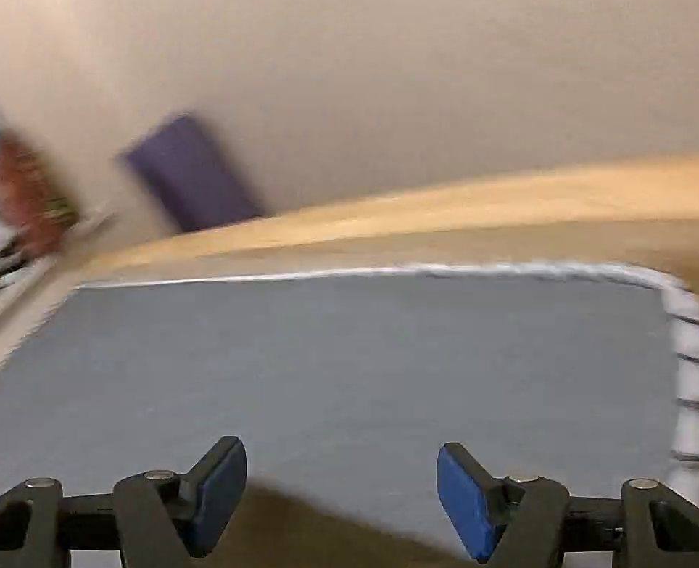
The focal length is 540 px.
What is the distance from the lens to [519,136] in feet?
3.077

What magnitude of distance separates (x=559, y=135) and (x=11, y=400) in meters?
1.219

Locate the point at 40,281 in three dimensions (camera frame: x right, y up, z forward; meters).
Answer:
(-0.901, 0.022, 1.408)

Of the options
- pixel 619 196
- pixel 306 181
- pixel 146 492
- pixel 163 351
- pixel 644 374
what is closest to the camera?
pixel 146 492

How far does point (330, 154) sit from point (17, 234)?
3.395 feet

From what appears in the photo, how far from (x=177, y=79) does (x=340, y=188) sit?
53.3 cm

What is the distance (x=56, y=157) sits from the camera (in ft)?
4.658

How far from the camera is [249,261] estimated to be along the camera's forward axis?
2.589 feet

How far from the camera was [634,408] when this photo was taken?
284 millimetres

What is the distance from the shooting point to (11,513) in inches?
2.86

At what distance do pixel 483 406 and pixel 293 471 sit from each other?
157 mm

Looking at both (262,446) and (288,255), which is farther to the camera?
(288,255)

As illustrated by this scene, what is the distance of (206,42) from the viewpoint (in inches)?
46.31

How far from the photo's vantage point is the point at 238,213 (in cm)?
137.1

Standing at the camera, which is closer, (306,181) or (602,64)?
(602,64)

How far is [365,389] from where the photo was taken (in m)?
0.443

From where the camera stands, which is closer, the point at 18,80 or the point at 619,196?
the point at 619,196

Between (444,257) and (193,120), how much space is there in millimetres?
1030

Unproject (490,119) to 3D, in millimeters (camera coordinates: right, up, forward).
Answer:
(259, 307, 948)

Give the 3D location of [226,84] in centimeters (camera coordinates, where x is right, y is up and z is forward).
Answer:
(-29.3, 48.3, 122.3)

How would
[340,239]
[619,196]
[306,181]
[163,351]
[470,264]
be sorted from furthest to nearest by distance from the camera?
[306,181] > [163,351] > [340,239] > [470,264] > [619,196]

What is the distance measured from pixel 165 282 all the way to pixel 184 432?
552 millimetres

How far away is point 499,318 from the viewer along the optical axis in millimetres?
421
